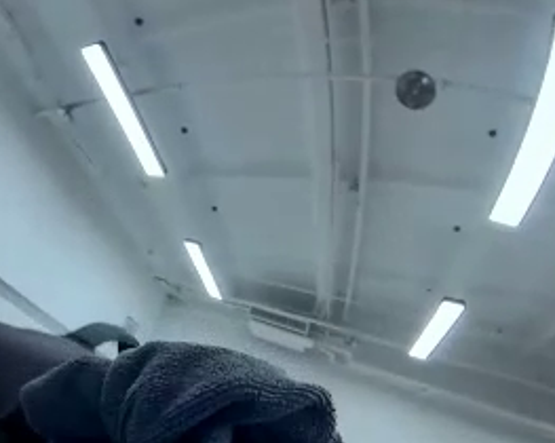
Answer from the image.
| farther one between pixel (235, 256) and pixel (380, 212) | Pixel (235, 256). |
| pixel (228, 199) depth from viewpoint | 3.66 metres. |
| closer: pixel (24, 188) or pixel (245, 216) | Pixel (24, 188). |
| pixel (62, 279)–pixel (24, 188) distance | 1.25 metres. |
